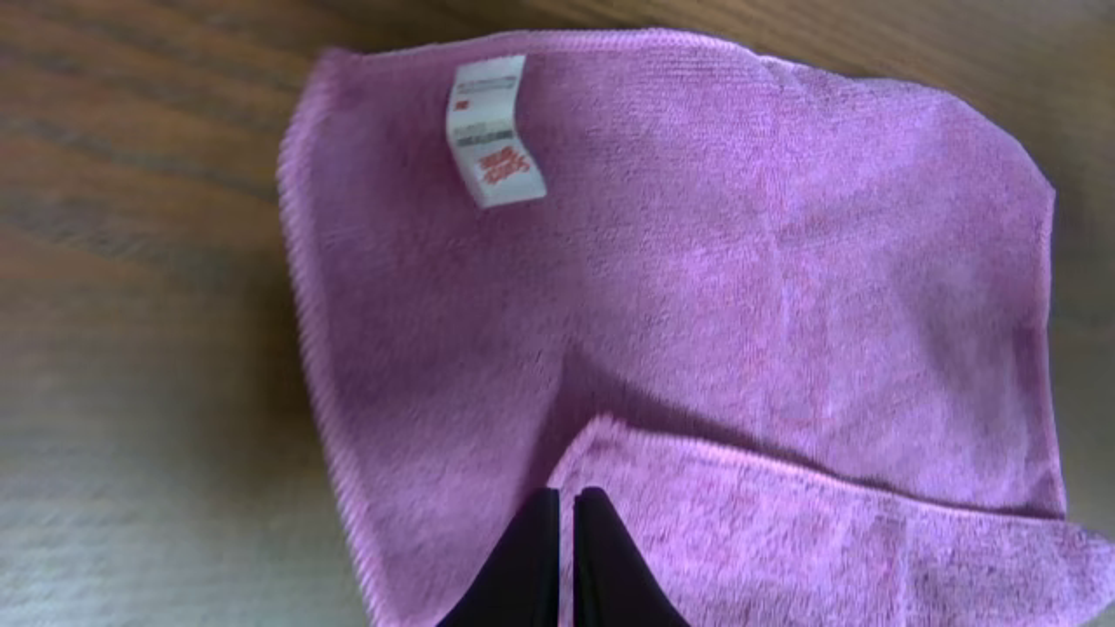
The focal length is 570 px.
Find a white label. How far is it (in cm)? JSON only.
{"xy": [497, 166], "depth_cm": 14.0}
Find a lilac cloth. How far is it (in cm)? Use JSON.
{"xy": [763, 286], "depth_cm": 18.4}
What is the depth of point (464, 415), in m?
0.14
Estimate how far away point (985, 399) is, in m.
0.24
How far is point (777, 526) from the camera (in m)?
0.18
